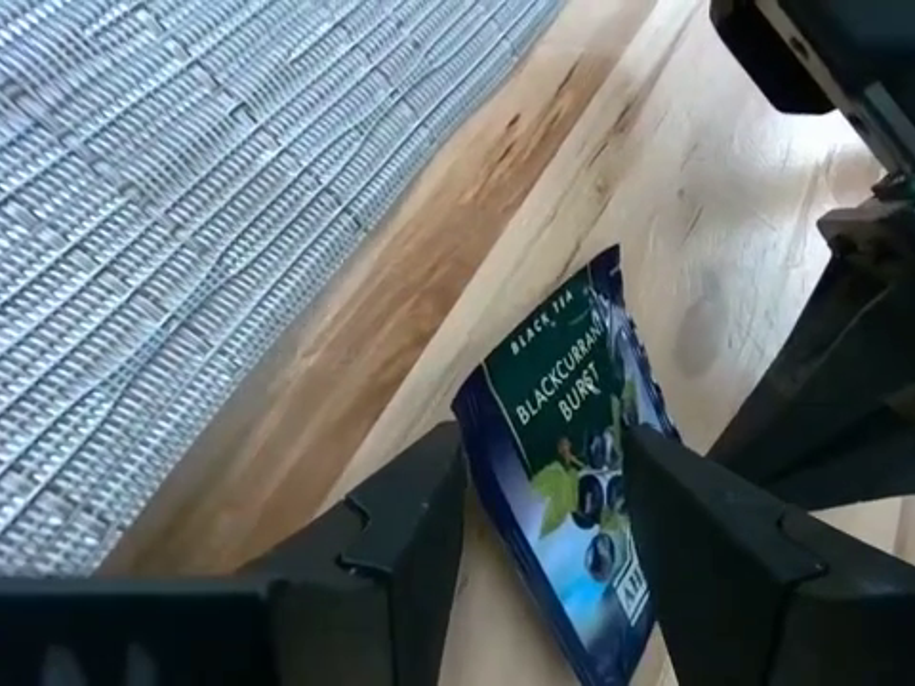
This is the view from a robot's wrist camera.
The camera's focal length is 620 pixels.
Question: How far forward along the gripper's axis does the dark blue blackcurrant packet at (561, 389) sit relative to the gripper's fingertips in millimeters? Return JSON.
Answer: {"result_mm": 16}

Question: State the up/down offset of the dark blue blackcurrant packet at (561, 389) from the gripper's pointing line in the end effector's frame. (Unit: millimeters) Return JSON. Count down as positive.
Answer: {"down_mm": -6}

